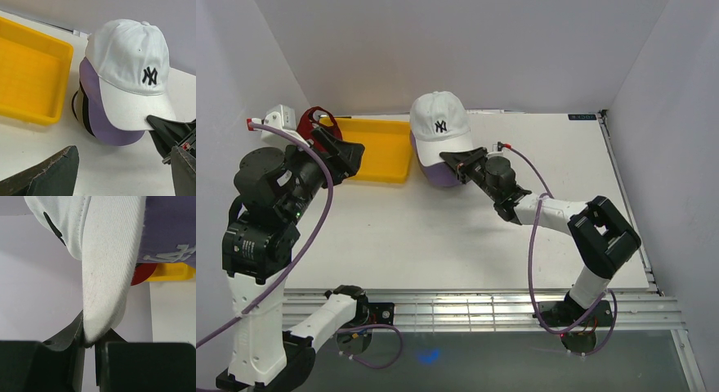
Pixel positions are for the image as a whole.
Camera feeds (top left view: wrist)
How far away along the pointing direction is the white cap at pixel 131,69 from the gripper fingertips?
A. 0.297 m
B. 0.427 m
A.
